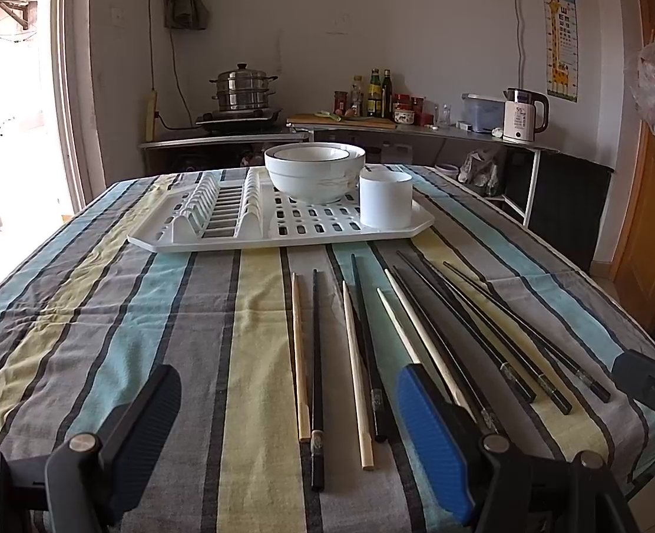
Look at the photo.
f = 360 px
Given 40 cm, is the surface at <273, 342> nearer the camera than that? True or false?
true
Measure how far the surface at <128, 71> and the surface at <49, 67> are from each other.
35 cm
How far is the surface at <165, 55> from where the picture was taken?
142 cm
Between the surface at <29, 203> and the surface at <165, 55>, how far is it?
164 cm
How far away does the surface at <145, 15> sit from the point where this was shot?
118 cm
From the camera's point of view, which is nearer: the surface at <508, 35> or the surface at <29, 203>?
the surface at <508, 35>
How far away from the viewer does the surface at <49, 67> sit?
90 cm
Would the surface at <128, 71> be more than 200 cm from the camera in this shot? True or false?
false
